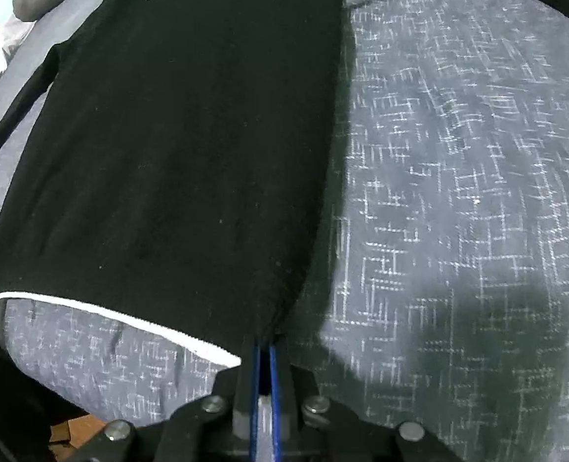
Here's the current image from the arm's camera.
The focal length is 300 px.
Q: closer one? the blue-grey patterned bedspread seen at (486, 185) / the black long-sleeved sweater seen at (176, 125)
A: The blue-grey patterned bedspread.
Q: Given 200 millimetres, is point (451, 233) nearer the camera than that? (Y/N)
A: Y.
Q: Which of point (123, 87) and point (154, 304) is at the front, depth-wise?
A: Point (154, 304).
